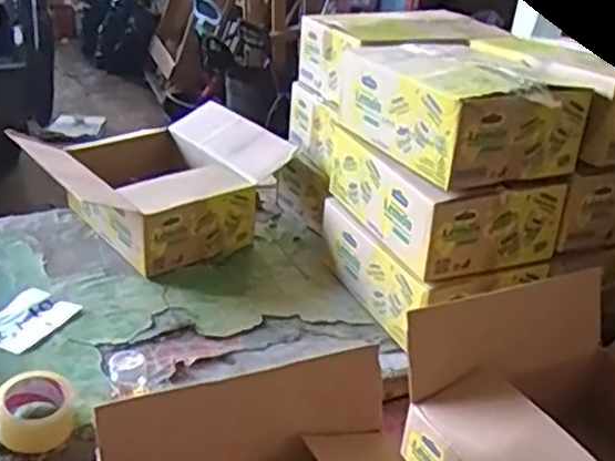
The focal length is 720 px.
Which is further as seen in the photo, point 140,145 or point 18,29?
point 18,29

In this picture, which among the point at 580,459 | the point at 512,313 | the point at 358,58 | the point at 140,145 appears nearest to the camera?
the point at 580,459

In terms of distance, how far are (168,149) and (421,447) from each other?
87.6 centimetres

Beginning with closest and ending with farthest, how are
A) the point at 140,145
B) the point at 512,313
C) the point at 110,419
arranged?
the point at 110,419
the point at 512,313
the point at 140,145

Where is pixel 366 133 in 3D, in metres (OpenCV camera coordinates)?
(0.095, -0.158, 1.170)

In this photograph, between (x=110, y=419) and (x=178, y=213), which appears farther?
(x=178, y=213)

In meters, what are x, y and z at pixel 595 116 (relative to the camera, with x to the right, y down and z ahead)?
(0.411, -0.162, 1.033)

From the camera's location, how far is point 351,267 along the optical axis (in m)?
1.250

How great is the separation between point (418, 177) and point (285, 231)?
1.512 feet

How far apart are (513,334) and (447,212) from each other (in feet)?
0.616

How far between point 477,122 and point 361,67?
265mm

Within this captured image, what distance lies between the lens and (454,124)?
95.6 centimetres

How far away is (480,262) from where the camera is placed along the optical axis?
3.542 feet

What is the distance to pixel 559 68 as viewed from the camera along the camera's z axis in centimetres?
111.3

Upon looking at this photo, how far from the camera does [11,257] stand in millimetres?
1297

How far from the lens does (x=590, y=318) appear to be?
1027 millimetres

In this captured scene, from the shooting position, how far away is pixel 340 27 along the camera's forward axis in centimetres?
126.1

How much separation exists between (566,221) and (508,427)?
0.383 metres

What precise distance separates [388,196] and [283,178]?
1.307ft

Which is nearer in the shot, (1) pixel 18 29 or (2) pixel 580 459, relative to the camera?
(2) pixel 580 459

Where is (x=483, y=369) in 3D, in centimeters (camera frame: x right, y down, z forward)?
(22.7, 17.9, 93.1)

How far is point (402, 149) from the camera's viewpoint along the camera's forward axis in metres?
1.074

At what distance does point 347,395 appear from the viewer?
0.831 metres
